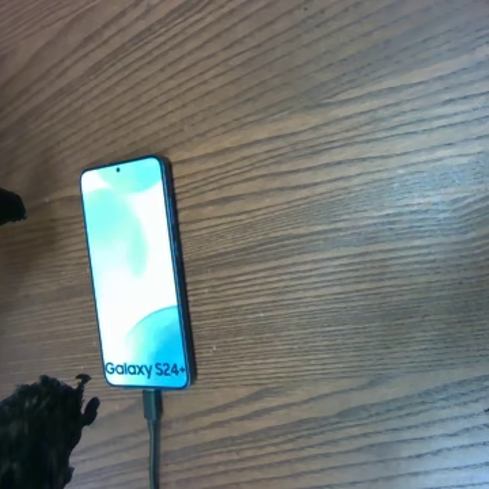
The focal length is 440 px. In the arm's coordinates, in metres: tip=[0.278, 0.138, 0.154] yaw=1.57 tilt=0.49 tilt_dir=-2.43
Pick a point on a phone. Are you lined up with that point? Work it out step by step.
Phone: pixel (128, 196)
Going straight down, the gripper lands at: (391, 286)
Offset right in the picture ≈ -0.176 m
Offset up in the picture ≈ 0.052 m
Picture right, in the arm's axes = (cos(yaw), sin(yaw)) = (cos(1.57), sin(1.57)) = (0.001, 1.000)
Picture up, in the arm's axes = (-sin(yaw), cos(yaw)) = (-1.000, 0.001)
Move = offset right × picture right + offset up × picture up = -0.176 × (0.001, 1.000) + 0.052 × (-1.000, 0.001) = (-0.052, -0.176) m
Goal = tip + move = (0.278, 0.138) + (-0.052, -0.176) = (0.226, -0.038) m
Distance to move = √((-0.052)² + (-0.176)²) = 0.184 m
Lined up (within 0.02 m)? 0.184 ≥ 0.02, so no
